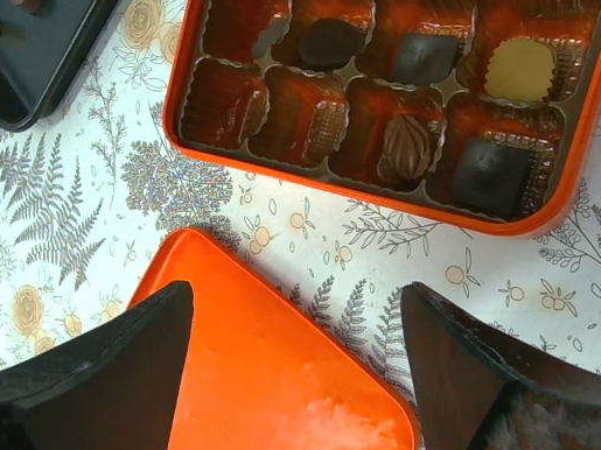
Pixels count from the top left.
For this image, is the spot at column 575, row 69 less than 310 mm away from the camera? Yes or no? Yes
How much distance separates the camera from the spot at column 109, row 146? Somewhere near 354 mm.
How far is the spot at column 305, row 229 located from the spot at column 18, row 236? Looks like 264 mm.
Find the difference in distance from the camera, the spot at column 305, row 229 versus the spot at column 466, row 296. I'd say 43 mm.
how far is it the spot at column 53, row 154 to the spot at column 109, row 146 Just about 64 mm.
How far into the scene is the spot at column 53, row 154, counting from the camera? Depth: 386 mm.
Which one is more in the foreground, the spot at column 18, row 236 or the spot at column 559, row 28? The spot at column 559, row 28 is in front.
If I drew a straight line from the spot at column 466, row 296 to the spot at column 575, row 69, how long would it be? It's about 106 mm.
